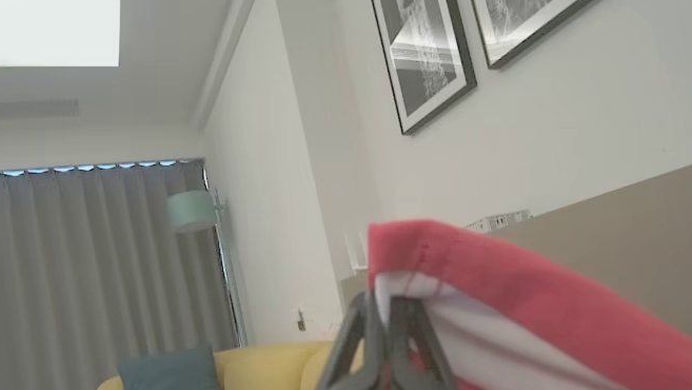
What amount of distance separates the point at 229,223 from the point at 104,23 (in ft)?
4.456

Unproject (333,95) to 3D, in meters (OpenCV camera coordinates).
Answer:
(-0.050, -0.420, 2.284)

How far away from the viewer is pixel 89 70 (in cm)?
315.4

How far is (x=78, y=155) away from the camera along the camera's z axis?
3.706m

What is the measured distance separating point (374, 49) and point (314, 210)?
69.5 cm

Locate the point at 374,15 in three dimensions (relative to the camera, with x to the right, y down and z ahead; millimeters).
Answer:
(113, -687, 2080)

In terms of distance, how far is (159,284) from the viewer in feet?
11.984

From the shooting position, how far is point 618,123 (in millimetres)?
1163

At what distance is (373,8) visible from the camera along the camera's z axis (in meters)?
2.062

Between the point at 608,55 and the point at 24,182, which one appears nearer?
the point at 608,55

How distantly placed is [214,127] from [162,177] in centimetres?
66.0

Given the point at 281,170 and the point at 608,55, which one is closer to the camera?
the point at 608,55

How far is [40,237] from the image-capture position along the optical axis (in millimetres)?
3453

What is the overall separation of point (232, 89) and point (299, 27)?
89.4 centimetres

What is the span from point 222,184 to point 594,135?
2.734 metres

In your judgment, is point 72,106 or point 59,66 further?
point 72,106

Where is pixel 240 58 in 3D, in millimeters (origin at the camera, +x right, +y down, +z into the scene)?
(-548, -710, 2861)

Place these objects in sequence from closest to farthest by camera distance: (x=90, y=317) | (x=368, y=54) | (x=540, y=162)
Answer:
(x=540, y=162) < (x=368, y=54) < (x=90, y=317)

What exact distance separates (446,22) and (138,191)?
2843 millimetres

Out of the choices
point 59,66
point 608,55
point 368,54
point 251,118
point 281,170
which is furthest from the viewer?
point 59,66

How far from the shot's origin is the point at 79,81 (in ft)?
10.721

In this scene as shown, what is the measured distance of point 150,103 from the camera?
366.0cm

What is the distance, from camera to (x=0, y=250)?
10.928ft
